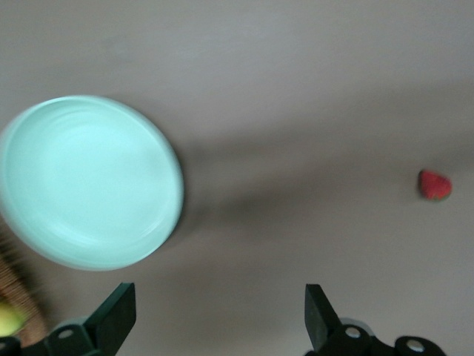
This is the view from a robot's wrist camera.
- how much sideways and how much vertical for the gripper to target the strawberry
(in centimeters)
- 23.9 cm to the right; 4.0 cm up
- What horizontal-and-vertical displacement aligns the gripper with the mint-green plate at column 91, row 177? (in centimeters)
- 16.2 cm to the left; 5.1 cm up
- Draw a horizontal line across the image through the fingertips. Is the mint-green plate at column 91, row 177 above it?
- yes
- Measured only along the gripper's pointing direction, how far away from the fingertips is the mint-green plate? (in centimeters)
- approx. 17.3 cm
